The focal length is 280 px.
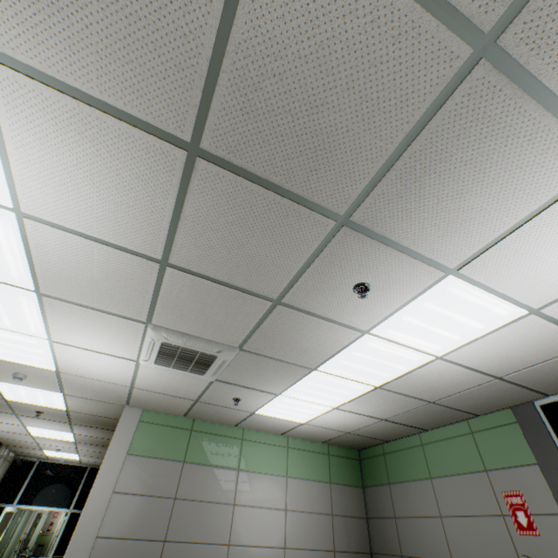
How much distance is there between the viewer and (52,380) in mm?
4215

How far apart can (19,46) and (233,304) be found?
6.53 feet

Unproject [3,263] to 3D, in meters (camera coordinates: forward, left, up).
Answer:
(2.33, 2.30, 0.13)

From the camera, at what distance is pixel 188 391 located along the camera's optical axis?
4.24 m

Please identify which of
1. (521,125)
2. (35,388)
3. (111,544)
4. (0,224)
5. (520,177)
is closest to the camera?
(521,125)

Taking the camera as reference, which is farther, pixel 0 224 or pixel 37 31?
pixel 0 224

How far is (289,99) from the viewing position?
1351 mm

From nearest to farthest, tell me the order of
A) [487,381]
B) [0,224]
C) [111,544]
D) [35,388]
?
1. [0,224]
2. [487,381]
3. [111,544]
4. [35,388]

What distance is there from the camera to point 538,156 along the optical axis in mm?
1482

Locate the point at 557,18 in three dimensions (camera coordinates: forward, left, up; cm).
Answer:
(110, -110, 103)

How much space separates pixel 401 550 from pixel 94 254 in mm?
6548

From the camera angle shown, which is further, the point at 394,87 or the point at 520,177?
the point at 520,177

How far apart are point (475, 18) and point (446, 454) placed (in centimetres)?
567

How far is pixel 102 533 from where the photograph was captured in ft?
12.8

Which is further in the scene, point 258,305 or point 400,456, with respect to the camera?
point 400,456

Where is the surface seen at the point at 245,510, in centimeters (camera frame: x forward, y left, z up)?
(479, 58, -397)

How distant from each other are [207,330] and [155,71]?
2226mm

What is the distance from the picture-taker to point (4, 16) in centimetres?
118

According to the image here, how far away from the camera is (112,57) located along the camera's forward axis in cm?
127

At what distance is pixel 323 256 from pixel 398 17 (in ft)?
4.32

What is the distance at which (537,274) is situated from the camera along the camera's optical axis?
2.10 m

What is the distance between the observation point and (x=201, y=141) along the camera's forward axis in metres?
1.52

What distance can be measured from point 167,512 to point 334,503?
3.14 m
